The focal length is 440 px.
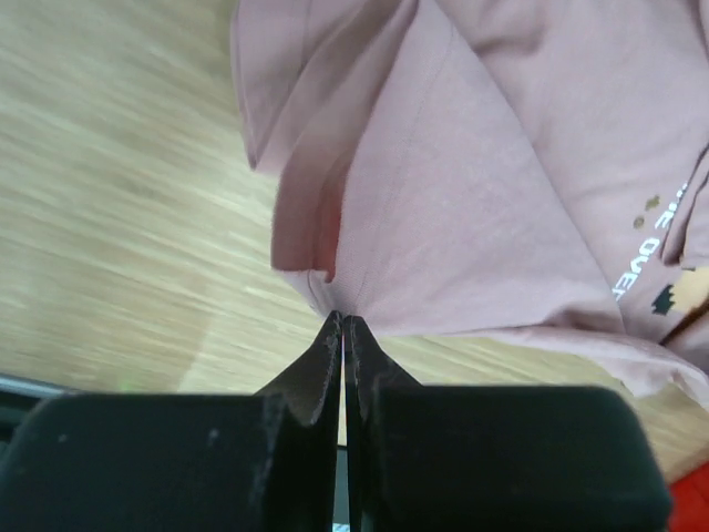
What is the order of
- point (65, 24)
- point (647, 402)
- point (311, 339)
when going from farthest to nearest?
1. point (647, 402)
2. point (311, 339)
3. point (65, 24)

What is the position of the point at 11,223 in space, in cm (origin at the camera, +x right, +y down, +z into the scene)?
(-16.7, -2.2, 20.9)

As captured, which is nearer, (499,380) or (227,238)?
(227,238)

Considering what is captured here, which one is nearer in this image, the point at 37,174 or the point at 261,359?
the point at 37,174

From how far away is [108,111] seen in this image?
0.189 metres

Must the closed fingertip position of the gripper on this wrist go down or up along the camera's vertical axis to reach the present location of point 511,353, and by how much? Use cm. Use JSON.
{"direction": "down", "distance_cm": 4.6}

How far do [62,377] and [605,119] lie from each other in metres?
0.353

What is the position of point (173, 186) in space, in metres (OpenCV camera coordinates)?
(-0.090, -0.040, 0.213)

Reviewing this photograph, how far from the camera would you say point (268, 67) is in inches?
7.55

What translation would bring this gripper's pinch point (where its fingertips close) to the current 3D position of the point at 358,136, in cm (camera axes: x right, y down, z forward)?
(0.5, -8.2, 6.3)

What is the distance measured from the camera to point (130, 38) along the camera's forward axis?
17.5 centimetres

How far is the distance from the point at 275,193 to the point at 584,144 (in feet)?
0.561

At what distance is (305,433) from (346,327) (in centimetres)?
8.8

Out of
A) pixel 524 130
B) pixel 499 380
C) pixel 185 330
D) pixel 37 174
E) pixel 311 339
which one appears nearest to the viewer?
pixel 37 174

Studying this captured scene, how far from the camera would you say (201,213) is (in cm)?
22.3

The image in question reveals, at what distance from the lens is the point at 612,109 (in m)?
0.229

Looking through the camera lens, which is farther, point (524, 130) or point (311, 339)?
point (311, 339)

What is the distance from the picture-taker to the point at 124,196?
0.211 meters

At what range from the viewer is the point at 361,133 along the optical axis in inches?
8.32

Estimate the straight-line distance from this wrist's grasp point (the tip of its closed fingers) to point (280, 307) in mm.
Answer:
126

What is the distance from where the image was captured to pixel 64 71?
0.582 feet

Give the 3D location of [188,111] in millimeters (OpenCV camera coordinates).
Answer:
(-75, -71, 194)

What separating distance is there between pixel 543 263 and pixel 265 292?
0.173 m

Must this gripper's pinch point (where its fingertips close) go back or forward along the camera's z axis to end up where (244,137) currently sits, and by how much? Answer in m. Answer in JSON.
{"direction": "forward", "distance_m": 0.054}

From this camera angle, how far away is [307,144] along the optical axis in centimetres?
21.2

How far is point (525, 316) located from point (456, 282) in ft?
0.222

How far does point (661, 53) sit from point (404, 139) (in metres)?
0.138
